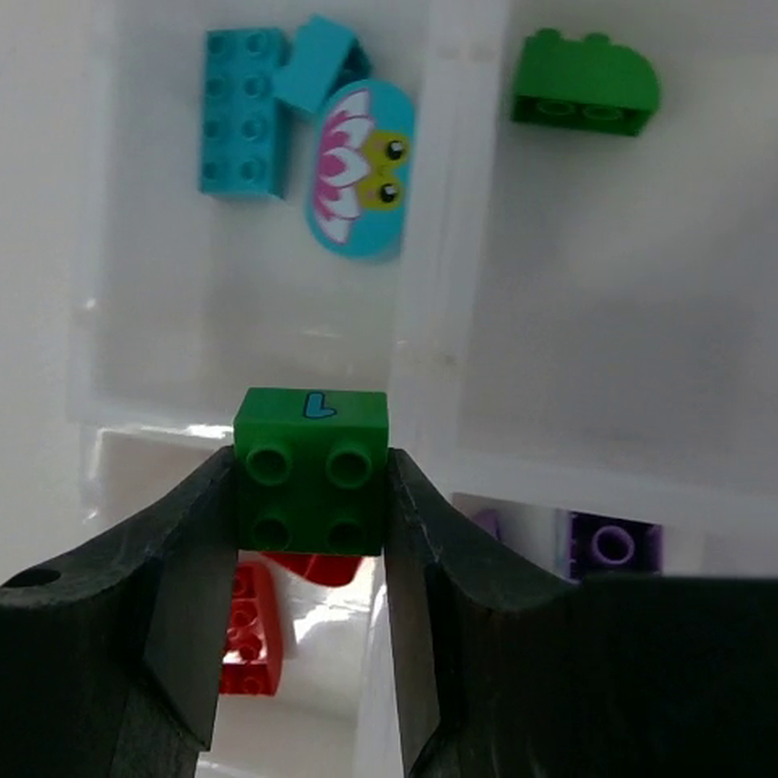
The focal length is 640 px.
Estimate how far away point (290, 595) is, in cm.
29.4
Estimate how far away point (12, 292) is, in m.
0.311
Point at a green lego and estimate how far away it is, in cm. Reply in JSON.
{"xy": [310, 446], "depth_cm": 13.1}
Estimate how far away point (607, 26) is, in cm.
23.1
